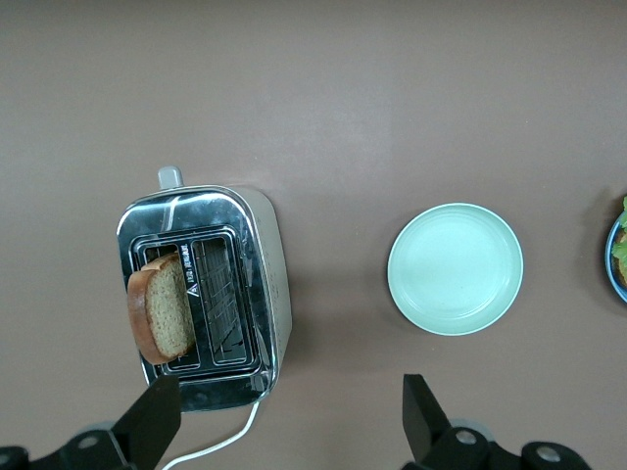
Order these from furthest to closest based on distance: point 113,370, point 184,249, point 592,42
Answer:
point 113,370 > point 592,42 > point 184,249

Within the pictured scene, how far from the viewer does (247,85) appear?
55.2cm

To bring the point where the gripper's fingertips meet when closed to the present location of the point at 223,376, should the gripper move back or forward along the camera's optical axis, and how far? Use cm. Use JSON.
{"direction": "forward", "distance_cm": 25.1}

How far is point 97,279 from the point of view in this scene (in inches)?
23.37

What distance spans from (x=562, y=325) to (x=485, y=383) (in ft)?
0.488

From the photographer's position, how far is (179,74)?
55.3 cm

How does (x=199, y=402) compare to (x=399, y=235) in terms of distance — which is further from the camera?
(x=399, y=235)

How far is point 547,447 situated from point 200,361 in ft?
1.239

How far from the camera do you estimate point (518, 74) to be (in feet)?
1.773

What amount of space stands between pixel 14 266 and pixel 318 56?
22.57 inches

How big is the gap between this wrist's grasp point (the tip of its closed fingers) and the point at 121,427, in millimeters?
70

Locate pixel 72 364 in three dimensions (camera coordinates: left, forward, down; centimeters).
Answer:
(39.7, 61.2, 20.5)

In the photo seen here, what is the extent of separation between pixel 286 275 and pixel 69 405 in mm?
430

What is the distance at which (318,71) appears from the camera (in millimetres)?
547

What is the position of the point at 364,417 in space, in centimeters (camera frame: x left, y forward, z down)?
(-7.8, 61.0, 28.8)

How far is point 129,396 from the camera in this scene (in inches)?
24.26

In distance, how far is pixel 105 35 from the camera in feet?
1.800

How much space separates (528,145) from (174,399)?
22.89 inches

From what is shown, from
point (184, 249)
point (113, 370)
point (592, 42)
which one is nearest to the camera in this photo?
point (184, 249)

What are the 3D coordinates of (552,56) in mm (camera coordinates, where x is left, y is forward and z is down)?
(-335, 536, -261)

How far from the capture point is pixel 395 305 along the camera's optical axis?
58.6 cm

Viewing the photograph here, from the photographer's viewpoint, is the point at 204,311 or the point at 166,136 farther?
the point at 166,136

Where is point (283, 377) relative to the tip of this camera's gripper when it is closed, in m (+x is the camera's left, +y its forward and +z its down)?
(0.043, 0.442, 0.159)

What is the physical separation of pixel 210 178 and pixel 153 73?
6.79 inches

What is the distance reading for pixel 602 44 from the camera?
53.3 cm

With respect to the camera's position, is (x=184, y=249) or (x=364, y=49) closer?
(x=184, y=249)

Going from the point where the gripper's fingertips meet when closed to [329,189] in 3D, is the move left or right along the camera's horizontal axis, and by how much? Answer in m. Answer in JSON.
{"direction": "right", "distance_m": 0.030}
